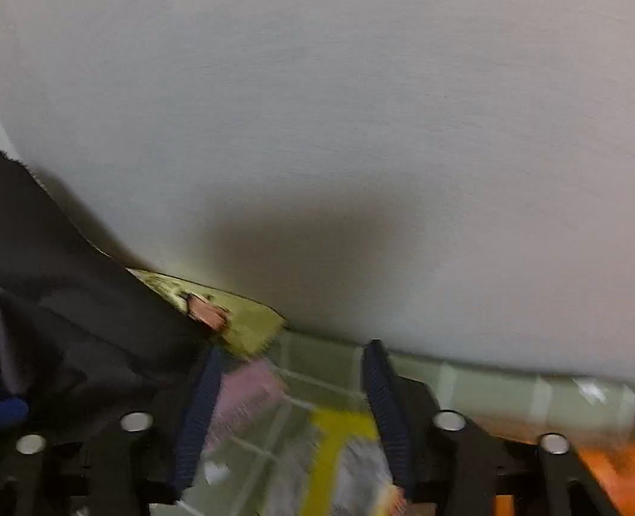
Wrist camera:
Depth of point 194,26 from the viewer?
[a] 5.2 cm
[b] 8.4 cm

b

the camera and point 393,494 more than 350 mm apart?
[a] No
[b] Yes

a

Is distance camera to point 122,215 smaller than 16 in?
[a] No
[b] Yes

b

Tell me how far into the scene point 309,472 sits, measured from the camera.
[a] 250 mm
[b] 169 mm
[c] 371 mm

b

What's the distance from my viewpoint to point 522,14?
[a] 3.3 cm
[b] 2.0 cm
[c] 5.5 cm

c

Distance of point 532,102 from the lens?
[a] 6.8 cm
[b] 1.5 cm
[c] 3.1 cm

a

